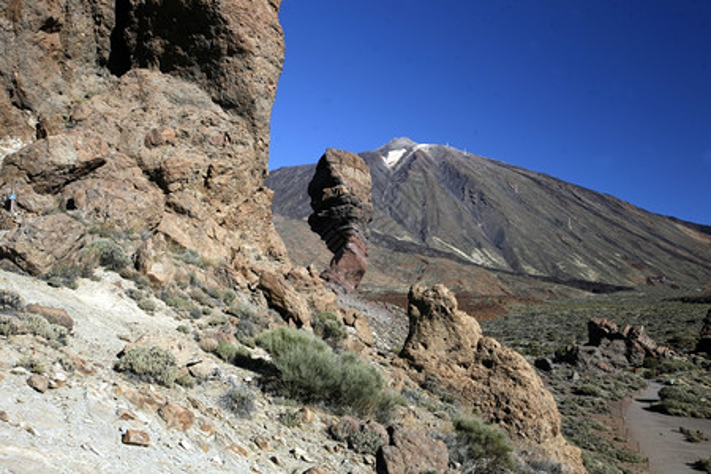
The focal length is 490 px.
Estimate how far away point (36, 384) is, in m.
3.82
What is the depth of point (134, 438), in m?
3.65
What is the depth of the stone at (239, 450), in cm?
429.7
